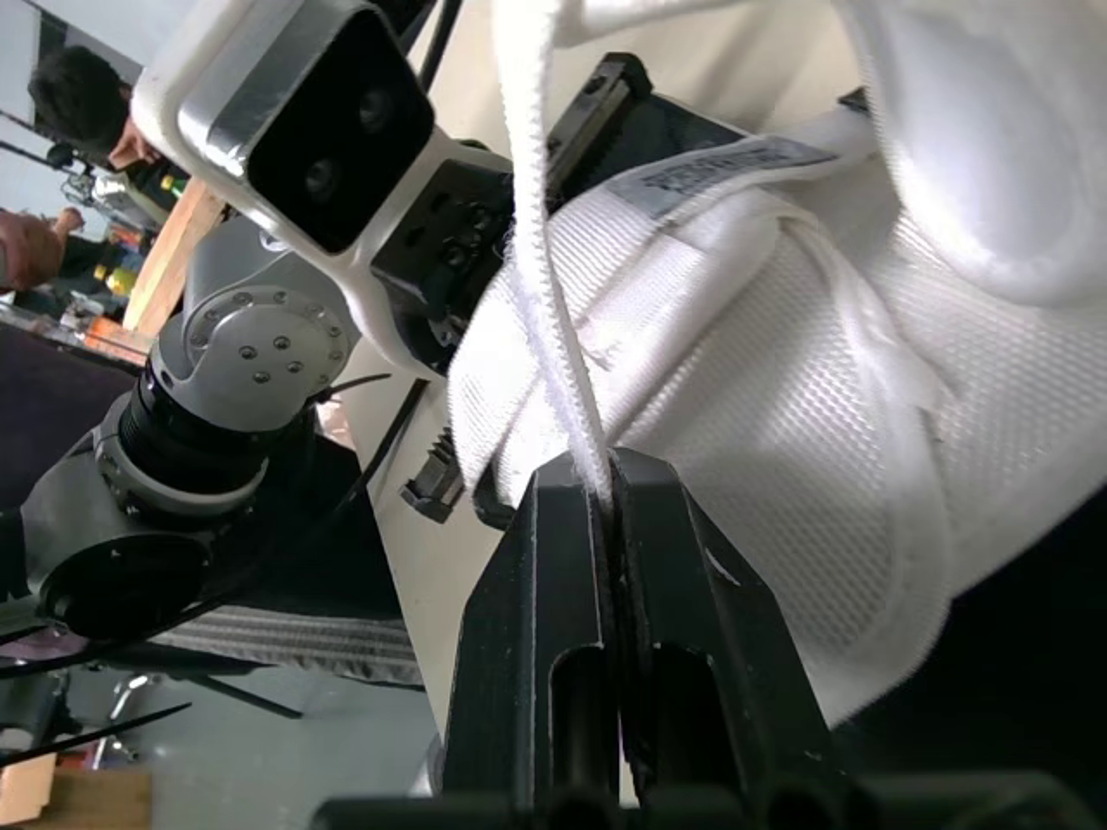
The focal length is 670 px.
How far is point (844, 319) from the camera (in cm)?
10.3
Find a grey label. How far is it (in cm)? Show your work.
Position in the image: (663, 189)
Edges: (626, 201), (799, 143)
Size in pixels = sqrt((799 - 626)^2 + (201 - 143)^2) = 182 px
Real size ≈ 3.4 cm
Distance = focal length * real size / size in pixels = 670 * 3.4 / 182 = 12.5 cm
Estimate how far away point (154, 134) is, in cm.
11.9
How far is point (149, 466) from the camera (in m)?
0.242
